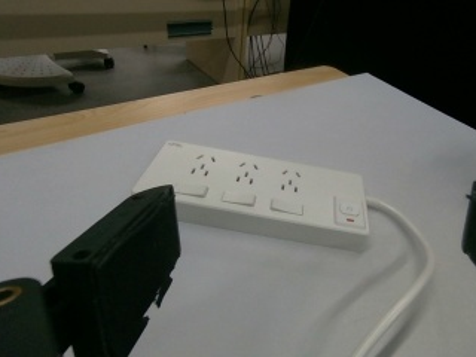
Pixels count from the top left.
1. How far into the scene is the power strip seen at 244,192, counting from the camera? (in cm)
~29.9cm
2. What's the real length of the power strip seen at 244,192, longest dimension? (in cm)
~21.1cm
